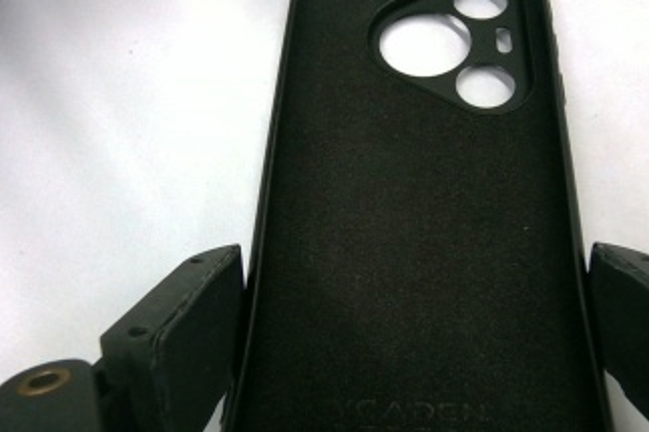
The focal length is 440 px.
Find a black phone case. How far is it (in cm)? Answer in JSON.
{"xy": [420, 378], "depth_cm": 8.2}
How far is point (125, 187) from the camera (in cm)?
12.1
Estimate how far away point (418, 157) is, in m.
0.105
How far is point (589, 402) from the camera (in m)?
0.079
